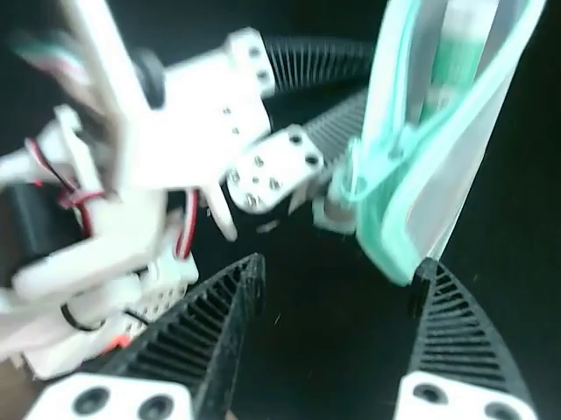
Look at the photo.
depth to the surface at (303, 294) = 33 centimetres
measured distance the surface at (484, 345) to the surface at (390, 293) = 24 centimetres
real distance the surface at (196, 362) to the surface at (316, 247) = 25 centimetres
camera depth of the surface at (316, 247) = 34 centimetres
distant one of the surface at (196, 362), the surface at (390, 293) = the surface at (390, 293)
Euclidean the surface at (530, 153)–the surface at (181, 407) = 35 centimetres
